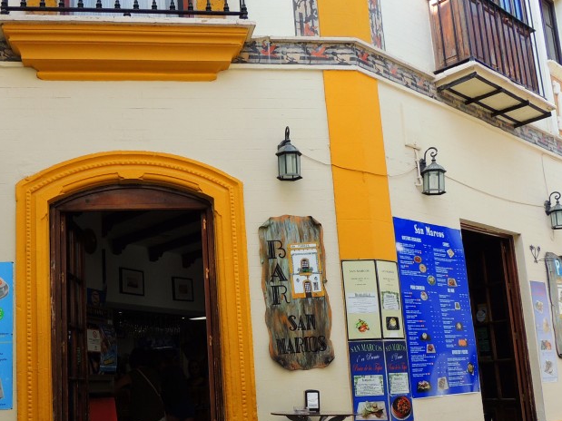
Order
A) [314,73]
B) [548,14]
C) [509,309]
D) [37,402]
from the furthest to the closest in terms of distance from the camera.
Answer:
[548,14], [509,309], [314,73], [37,402]

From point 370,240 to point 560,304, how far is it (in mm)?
3446

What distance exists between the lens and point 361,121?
614 centimetres

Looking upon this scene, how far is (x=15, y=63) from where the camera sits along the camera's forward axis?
18.2 ft

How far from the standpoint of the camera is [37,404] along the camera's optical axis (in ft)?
16.1

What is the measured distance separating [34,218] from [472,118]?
15.2 feet

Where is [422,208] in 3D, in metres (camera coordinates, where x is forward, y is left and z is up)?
(6.48, -1.27, 0.01)

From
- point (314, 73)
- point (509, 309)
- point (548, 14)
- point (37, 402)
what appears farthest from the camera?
point (548, 14)

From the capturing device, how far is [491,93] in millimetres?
7350

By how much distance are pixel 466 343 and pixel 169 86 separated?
353 centimetres

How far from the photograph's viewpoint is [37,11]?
555 cm

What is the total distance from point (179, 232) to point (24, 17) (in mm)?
4438

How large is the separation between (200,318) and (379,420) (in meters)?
5.97

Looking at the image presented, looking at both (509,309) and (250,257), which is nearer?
(250,257)

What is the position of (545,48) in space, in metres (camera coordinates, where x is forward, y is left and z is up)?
(9.18, -3.25, 1.99)

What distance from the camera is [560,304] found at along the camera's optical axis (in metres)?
8.15

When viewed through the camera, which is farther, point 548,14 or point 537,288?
point 548,14

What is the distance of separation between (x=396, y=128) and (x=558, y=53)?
464 cm

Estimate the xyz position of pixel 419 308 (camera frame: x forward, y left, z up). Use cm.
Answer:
(613, -120, -86)

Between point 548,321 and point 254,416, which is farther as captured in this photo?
point 548,321

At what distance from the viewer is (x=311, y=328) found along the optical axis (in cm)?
549

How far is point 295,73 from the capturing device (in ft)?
20.0

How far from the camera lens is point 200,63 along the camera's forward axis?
583 cm
